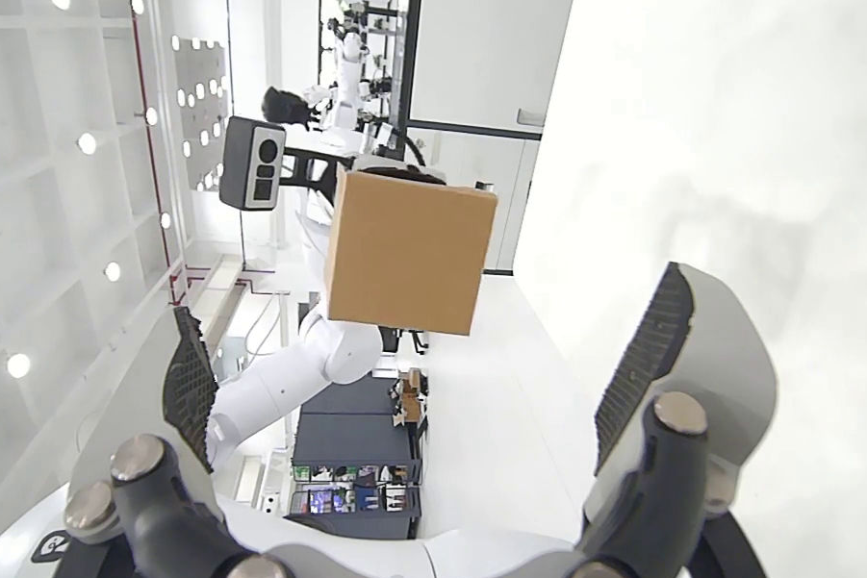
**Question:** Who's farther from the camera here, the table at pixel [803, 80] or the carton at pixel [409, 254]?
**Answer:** The table.

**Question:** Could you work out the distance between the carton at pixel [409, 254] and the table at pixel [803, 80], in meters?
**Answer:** 0.312 m.

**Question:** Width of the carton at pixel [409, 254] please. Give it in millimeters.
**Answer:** 86 mm.

